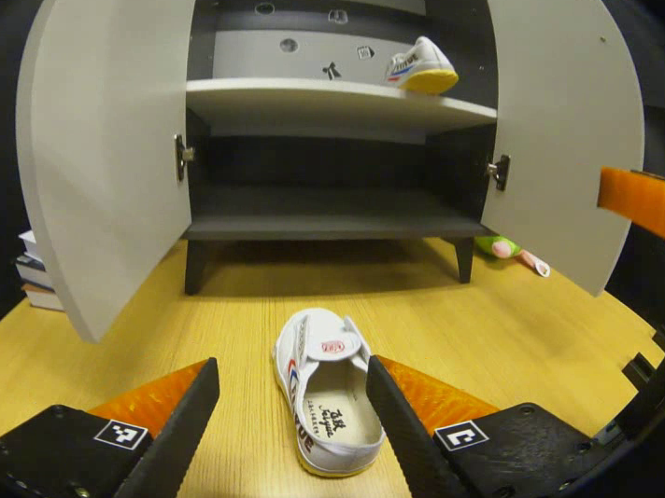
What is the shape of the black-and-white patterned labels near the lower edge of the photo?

Square

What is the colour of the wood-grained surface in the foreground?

Light yellow-brown

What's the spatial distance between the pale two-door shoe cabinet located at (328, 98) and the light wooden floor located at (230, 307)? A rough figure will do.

They're about 0.36 m apart.

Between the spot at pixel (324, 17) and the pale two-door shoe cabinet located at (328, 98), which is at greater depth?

The spot at pixel (324, 17) lies farther out.

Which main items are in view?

Open cabinet, two shoes, stacked books, gripper jaws

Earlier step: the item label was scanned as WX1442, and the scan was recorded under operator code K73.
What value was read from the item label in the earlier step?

The item label was read as WX1442.

